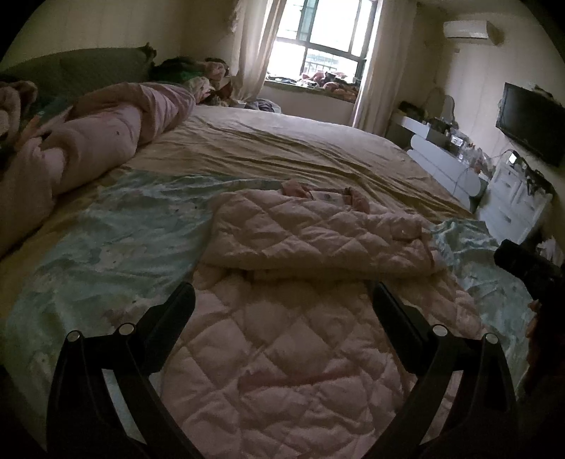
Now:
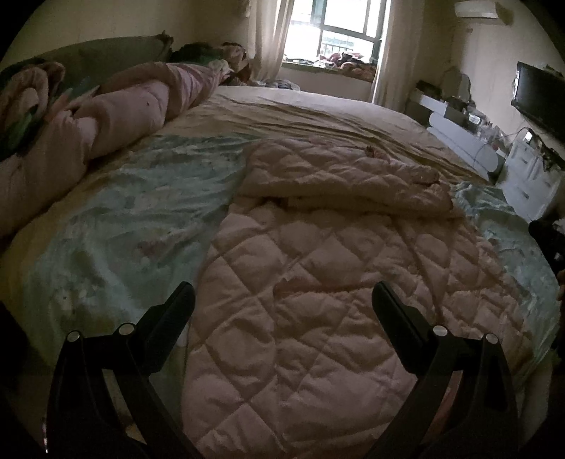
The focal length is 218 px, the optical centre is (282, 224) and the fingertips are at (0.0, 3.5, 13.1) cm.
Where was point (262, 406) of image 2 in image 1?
out of view
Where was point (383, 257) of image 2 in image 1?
[353, 339]
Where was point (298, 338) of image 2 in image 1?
[261, 430]
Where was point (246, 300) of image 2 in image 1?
[212, 395]
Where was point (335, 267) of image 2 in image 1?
[300, 358]
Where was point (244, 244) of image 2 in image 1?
[208, 333]
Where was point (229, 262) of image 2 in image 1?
[193, 354]
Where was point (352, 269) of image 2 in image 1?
[318, 358]
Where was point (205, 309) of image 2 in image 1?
[174, 402]
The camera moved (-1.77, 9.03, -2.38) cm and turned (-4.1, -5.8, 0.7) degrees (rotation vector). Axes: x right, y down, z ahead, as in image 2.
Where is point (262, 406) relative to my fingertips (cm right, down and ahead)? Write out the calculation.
In image 1: out of view, so can't triangulate
Depth by eye: about 12.3 cm
Right of the camera: about -1.5 cm
Down from the camera: about 14.0 cm
From the fingertips = (right, down, depth) - fingertips = (-1.5, 14.0, 12.3) - (0.0, 3.5, 13.1) = (-1.5, 10.5, -0.8) cm
Between the fingers? no
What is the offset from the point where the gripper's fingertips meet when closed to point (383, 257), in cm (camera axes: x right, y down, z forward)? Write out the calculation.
In image 1: (353, 339)
Lens distortion: too large to triangulate
Depth by eye: about 27.8 cm
Right of the camera: about 14.1 cm
Down from the camera: about 4.6 cm
From the fingertips = (right, down, depth) - fingertips = (14.1, 4.6, 27.8) - (0.0, 3.5, 13.1) = (14.1, 1.1, 14.7) cm
Between the fingers? no
